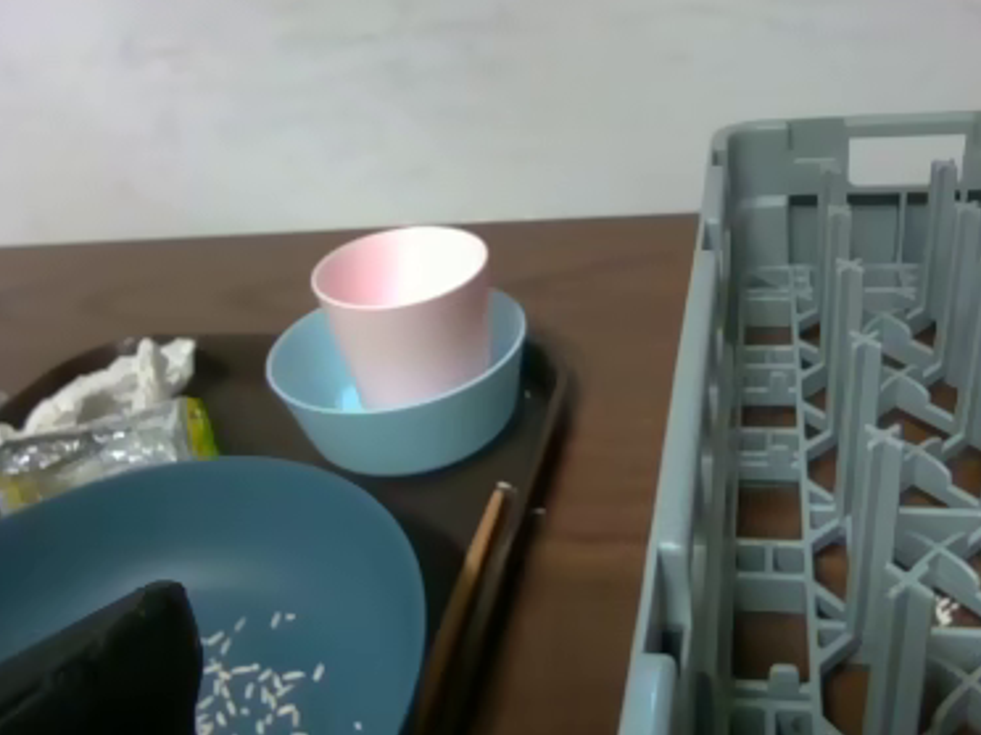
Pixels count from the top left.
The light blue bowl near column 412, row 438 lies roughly 27.8 centimetres from the fingertips.
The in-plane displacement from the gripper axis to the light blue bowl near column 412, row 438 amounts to 8.1 centimetres to the left and 11.6 centimetres down.
